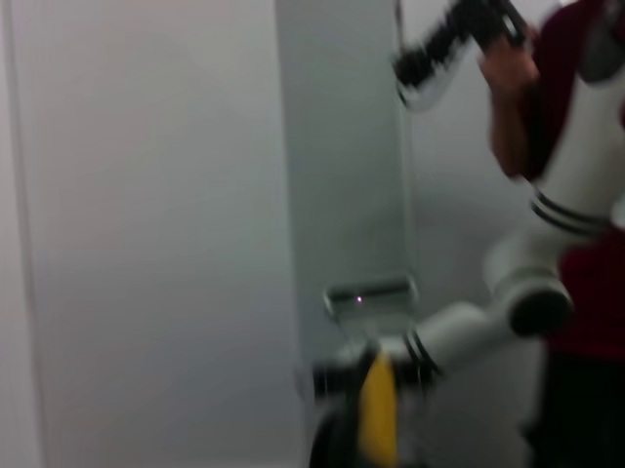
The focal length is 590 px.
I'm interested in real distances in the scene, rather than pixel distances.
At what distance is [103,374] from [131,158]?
32.0cm

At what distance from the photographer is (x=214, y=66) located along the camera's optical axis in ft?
2.89

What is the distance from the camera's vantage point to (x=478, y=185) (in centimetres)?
106.1

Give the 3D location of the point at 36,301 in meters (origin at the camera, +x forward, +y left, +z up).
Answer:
(0.862, 0.387, -0.094)

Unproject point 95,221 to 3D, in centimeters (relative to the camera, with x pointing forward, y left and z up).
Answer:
(86.7, 30.5, 2.2)

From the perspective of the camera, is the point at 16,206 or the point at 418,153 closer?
the point at 16,206

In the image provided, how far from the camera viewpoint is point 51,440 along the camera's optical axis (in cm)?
87.3

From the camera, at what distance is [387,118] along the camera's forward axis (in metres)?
1.00

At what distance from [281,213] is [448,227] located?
1.100 ft

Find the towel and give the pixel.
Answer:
(378, 414)

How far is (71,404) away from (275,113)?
520 mm

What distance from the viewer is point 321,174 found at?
974 millimetres

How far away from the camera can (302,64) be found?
95.9 centimetres

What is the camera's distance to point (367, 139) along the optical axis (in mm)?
1000

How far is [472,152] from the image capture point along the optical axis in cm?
107.2

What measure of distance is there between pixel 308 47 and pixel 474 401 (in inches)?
27.19
